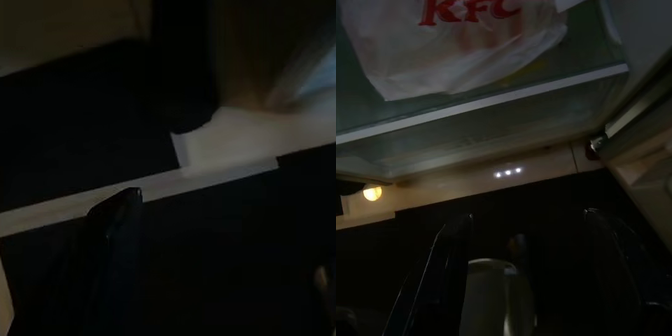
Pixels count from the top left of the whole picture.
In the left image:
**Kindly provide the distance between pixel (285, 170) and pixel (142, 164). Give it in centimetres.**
17.7cm

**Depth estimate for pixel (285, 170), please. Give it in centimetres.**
60.5cm

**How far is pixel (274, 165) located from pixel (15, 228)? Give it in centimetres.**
33.6cm

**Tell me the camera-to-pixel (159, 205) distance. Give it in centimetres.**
62.9cm

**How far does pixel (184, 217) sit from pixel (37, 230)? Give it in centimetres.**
18.7cm

